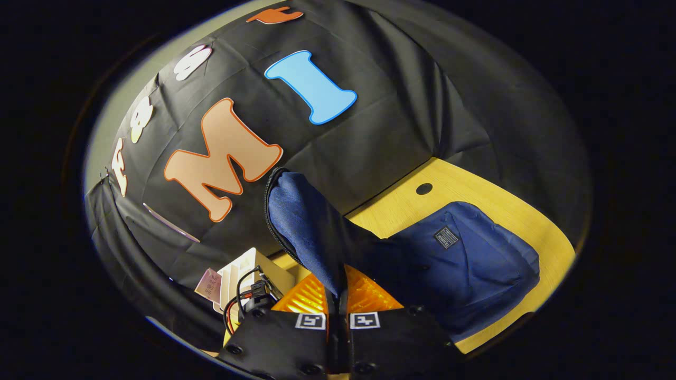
The range from the camera to the worktop at (475,184) is 0.356 m.
By my estimate, the bag at (465,264) is 0.201 m from the camera.
Between the spot at (308,295) and the spot at (396,158), the lens is nearest to the spot at (308,295).
Comparing how far the spot at (379,165) and the spot at (350,301) are from the camera, the farther is the spot at (379,165).
The segment joining the spot at (421,146) and the bag at (465,264) has a length of 0.476 m.
The camera sees the spot at (421,146) at a depth of 0.537 m.
The distance from the camera to the spot at (318,158) comes out to 0.480 m.
